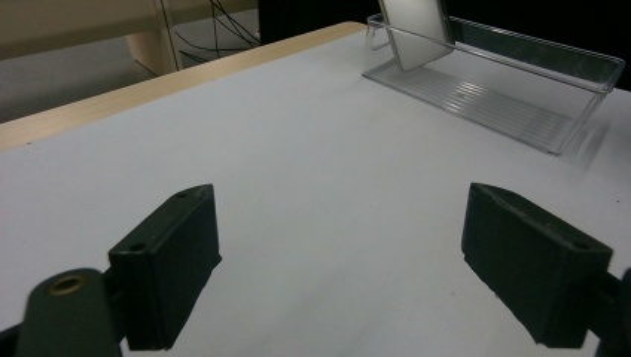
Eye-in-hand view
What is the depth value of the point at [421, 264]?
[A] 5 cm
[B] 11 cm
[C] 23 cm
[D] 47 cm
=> C
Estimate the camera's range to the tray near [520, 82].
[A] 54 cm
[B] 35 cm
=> B
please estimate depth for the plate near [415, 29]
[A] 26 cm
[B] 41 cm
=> B
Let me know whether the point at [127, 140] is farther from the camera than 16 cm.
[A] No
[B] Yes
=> B
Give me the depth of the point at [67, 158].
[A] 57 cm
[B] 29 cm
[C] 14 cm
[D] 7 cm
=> B
